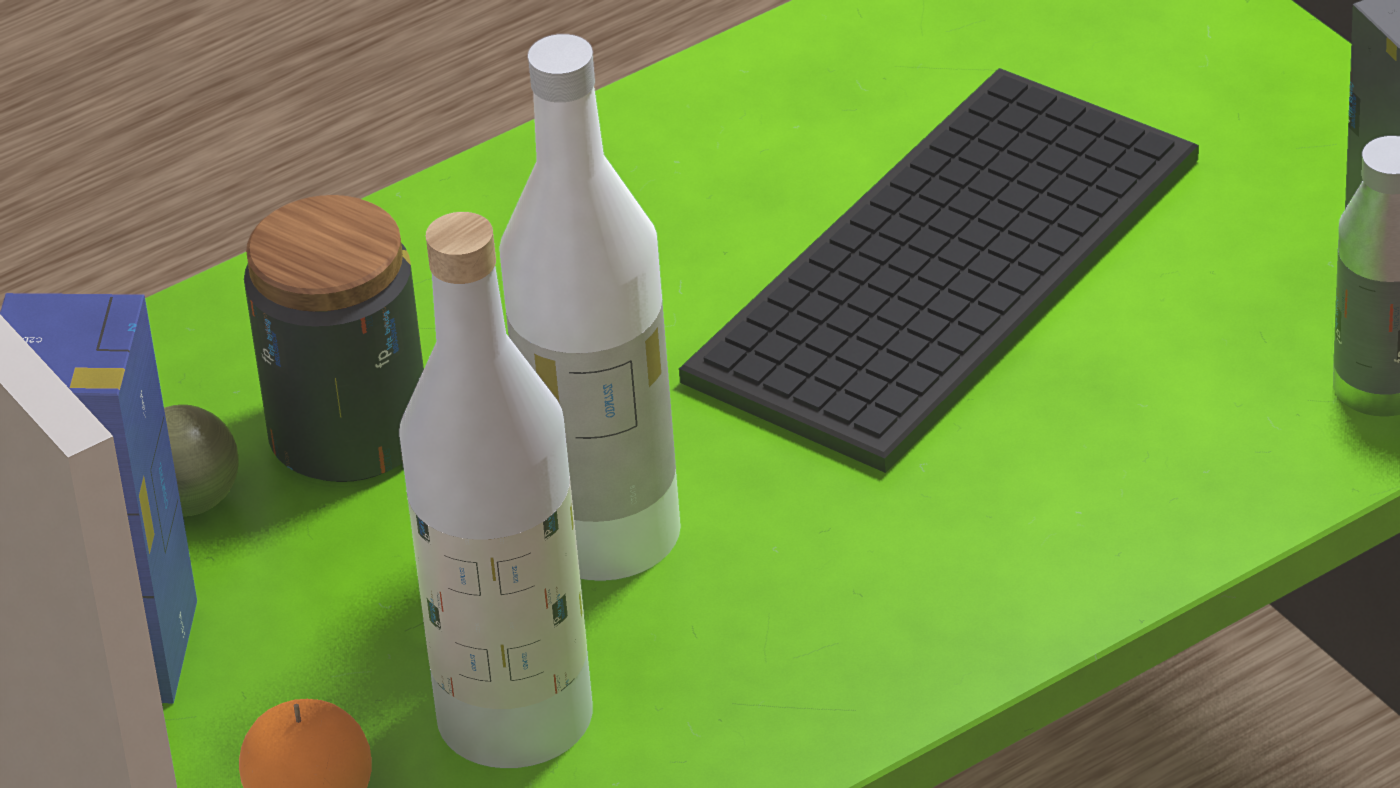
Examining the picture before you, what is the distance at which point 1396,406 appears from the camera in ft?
8.171

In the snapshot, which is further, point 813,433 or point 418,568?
point 813,433

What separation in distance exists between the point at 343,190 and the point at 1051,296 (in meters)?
1.253

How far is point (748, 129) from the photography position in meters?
2.702

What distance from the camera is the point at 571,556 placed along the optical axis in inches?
89.98

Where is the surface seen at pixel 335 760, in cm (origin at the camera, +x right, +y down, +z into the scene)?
(-17.1, 17.2, 228.4)

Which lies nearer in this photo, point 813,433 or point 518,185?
point 813,433

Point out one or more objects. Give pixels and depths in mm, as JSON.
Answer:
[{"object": "jar", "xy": [333, 335], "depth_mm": 2429}, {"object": "keyboard", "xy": [939, 268], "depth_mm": 2577}]

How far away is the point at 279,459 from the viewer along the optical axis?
8.227 feet

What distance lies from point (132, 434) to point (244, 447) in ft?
0.796

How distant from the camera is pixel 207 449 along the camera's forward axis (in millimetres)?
2455

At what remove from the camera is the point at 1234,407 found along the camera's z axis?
250.6 centimetres

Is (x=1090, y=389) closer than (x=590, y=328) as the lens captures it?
No

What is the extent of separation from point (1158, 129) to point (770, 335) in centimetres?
26.8

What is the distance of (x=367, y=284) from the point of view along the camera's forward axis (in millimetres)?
2422

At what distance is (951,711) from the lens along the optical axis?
92.63 inches

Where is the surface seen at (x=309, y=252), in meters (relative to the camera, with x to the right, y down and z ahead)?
(-0.195, -0.071, 2.437)

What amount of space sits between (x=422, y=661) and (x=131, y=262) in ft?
4.367
